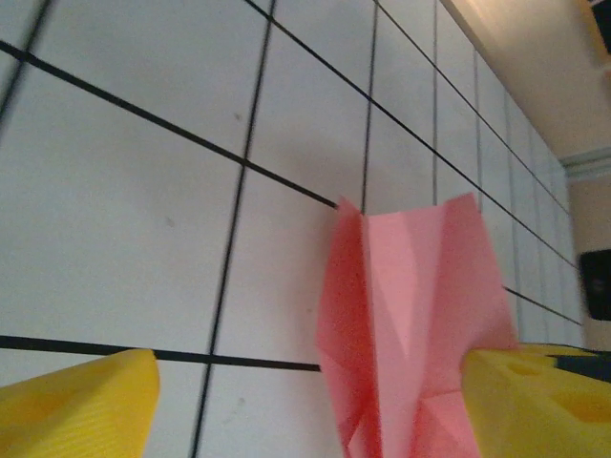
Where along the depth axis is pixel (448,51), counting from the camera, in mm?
417

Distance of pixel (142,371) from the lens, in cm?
8.7

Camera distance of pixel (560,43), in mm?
496

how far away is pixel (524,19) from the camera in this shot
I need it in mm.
467

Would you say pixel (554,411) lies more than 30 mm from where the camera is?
Yes

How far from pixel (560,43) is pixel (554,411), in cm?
59.6

